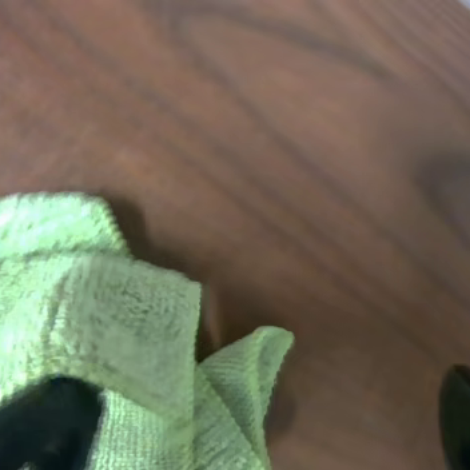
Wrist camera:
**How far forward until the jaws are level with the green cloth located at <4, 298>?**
0.038 meters

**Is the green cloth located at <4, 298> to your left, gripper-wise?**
yes

